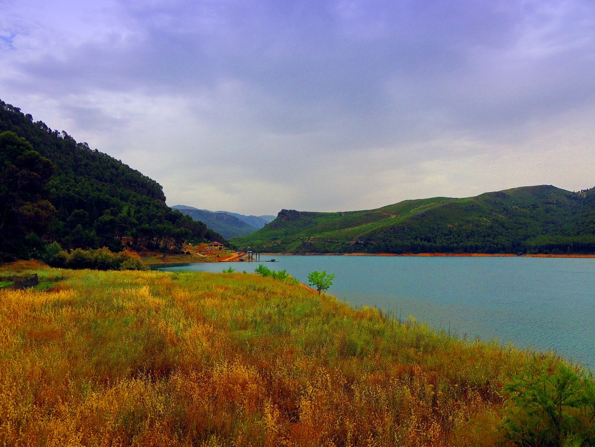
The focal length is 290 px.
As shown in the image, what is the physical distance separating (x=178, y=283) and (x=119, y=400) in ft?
58.0

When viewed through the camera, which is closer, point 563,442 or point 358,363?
point 563,442

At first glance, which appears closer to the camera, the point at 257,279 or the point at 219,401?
the point at 219,401

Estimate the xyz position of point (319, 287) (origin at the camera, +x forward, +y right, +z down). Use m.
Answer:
(28.61, 2.14, 6.25)

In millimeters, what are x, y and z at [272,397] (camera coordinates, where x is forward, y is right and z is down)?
(5684, -482, 3386)

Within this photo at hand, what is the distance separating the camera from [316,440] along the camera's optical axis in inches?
170

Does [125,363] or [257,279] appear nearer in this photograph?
[125,363]

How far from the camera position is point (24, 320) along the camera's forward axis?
8.87 meters

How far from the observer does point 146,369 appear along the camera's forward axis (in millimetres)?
6512

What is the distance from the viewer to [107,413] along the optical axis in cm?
449

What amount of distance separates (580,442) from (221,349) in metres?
6.88

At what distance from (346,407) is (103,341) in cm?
644

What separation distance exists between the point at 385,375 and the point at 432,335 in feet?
18.9

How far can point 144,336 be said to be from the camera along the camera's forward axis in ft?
27.0

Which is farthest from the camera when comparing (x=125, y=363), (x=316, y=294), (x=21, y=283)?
(x=316, y=294)

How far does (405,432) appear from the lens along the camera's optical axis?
4.59m

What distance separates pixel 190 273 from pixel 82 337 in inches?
938

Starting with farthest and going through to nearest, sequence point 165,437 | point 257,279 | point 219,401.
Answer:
point 257,279
point 219,401
point 165,437

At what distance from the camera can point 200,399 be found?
505 centimetres

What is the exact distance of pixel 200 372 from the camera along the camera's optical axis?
6430mm

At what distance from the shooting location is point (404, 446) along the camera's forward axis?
429cm

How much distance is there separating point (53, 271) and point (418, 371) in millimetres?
29281

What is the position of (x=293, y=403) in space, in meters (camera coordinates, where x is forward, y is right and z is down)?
(5.54, -0.08, 3.42)
